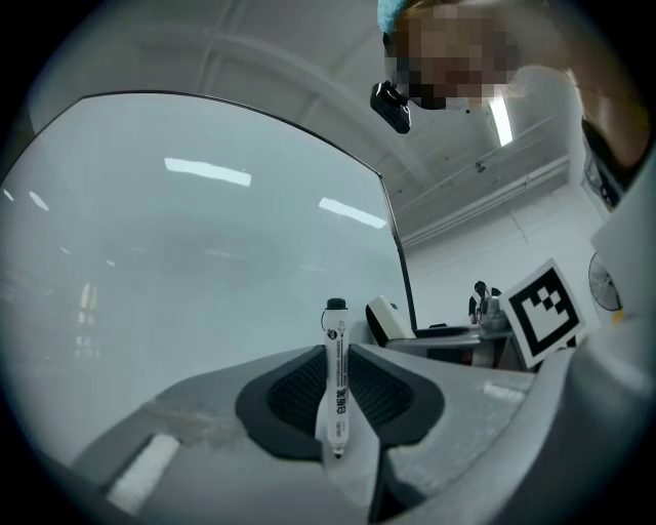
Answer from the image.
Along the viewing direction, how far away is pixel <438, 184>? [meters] Close to 2.46 m.
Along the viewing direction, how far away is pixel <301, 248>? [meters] Close to 0.25 m.
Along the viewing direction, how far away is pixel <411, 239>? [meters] Close to 2.93 m.
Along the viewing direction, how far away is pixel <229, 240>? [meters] Close to 0.19 m.
